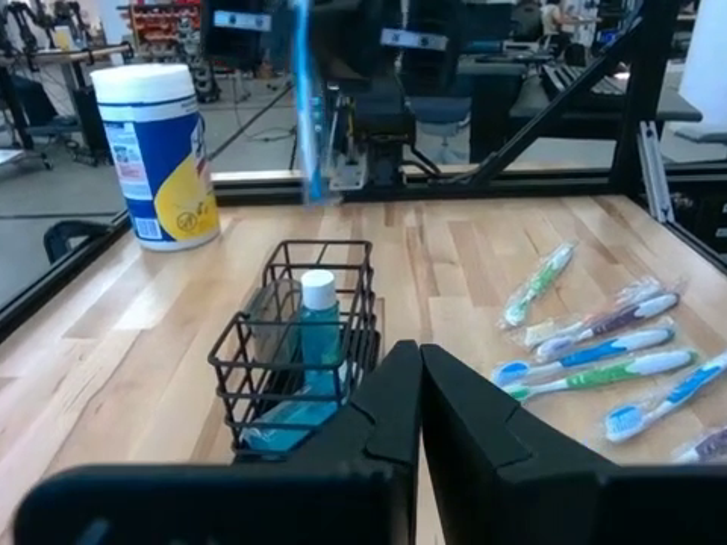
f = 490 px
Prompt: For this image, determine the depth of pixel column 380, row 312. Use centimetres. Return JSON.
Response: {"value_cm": 49.3}

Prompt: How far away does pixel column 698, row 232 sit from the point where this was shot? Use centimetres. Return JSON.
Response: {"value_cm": 78.8}

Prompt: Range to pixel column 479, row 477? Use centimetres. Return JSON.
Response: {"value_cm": 6.4}

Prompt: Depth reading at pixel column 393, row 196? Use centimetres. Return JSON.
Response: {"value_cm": 75.6}

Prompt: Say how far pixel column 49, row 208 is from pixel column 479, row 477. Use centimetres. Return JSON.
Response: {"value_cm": 371.2}

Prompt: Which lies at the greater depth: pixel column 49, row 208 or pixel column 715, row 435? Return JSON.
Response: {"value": "pixel column 49, row 208"}

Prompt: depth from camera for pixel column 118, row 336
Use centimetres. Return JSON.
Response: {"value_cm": 47.3}

